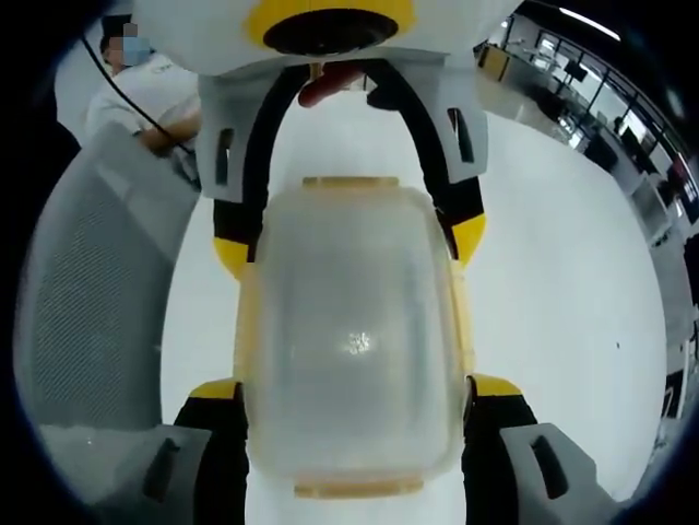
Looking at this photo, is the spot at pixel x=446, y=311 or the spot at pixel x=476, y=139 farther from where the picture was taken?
I'd go with the spot at pixel x=446, y=311.
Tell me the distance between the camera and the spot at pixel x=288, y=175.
Roughly 23.8 cm from the viewpoint.
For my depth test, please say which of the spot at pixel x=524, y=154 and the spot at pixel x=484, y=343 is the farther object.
I'd go with the spot at pixel x=524, y=154.
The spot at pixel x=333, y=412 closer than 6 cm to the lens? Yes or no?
No
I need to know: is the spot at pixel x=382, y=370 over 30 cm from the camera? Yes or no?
No
